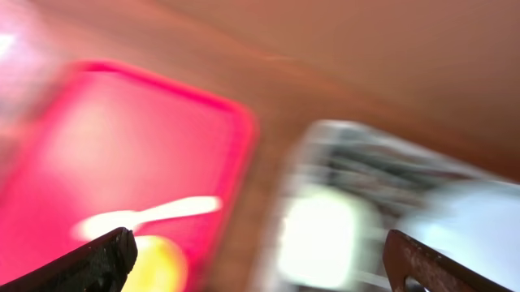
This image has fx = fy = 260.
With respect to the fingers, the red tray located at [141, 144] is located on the left.
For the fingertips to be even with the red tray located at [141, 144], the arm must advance 29 centimetres.
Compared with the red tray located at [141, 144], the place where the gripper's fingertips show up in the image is lower.
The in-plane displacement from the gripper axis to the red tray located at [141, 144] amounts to 18 centimetres left and 9 centimetres down.
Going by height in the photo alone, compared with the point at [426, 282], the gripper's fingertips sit higher.
